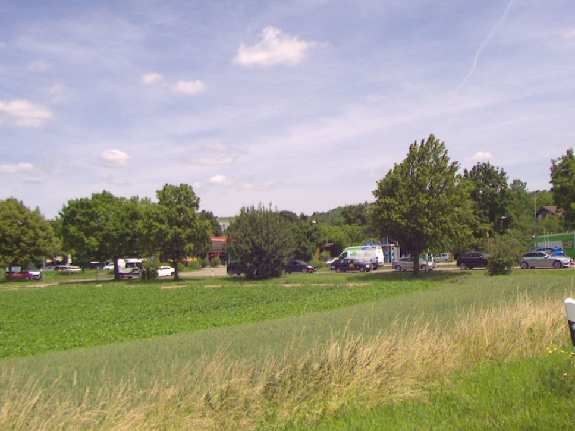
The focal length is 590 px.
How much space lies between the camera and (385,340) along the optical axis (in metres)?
15.4

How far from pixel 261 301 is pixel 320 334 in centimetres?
1816

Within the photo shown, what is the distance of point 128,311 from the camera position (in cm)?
2995

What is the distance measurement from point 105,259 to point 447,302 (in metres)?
48.0

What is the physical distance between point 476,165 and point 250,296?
42890 mm

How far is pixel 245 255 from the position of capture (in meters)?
53.7

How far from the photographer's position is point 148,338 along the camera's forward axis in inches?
717

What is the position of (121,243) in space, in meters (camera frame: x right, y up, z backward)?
(-17.63, -2.90, -62.58)

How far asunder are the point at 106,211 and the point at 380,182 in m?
28.1

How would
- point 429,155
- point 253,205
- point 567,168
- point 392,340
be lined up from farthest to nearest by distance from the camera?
1. point 567,168
2. point 253,205
3. point 429,155
4. point 392,340

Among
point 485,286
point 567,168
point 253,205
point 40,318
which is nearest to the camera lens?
point 40,318

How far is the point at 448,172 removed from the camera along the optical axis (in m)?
48.8

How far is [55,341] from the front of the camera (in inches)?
773

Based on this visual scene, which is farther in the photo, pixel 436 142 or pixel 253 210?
pixel 253 210

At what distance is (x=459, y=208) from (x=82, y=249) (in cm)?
3771

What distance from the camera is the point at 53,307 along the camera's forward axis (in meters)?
33.5

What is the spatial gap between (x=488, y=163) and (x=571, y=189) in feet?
30.1

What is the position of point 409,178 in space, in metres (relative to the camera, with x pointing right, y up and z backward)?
(9.78, 2.82, -47.22)

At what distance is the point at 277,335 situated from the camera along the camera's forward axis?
55.7 ft

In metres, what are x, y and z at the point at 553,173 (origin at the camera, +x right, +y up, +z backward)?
(30.13, 4.56, -67.02)

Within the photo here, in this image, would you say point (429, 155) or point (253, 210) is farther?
point (253, 210)

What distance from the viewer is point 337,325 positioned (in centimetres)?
1901

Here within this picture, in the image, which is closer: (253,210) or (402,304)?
(402,304)
